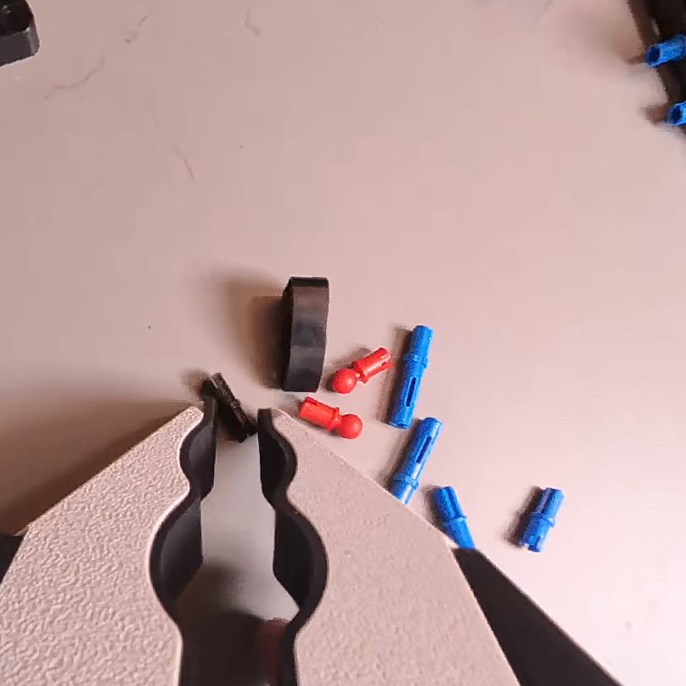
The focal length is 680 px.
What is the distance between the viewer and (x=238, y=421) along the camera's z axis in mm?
150

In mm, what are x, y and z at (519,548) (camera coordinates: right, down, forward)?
(41, 51, 165)

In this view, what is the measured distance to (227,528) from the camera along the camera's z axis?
14.7 cm

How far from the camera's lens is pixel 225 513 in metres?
0.15

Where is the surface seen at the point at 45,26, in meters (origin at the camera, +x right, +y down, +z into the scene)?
(-0.071, -0.071, 0.167)

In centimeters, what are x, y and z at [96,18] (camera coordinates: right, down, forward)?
(-6.0, -7.3, 17.1)

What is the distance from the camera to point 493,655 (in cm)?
7.6

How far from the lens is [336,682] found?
7.0 cm

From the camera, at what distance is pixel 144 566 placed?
0.08 meters

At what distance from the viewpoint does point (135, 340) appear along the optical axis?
6.01 inches

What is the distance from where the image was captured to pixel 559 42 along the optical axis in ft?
0.67

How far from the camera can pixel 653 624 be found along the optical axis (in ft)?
0.55
